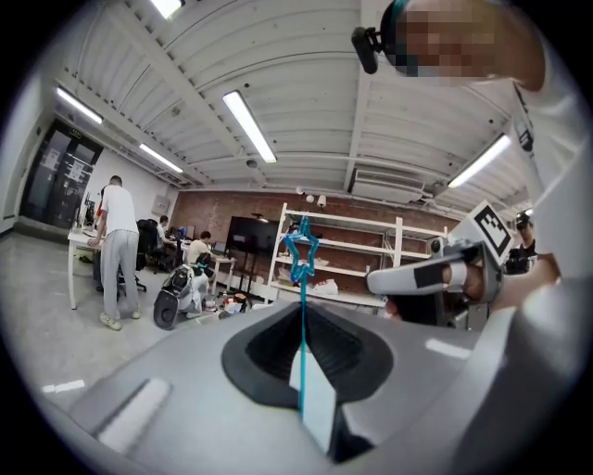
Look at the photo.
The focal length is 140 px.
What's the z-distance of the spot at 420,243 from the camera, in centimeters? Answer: 240.6 cm
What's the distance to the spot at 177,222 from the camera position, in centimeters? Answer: 382.2 cm
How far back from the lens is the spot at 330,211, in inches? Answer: 116.6 in
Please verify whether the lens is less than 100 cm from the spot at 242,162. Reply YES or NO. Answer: NO
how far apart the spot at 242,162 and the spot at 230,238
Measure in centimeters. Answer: 170.2 cm
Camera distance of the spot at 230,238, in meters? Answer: 2.782 m
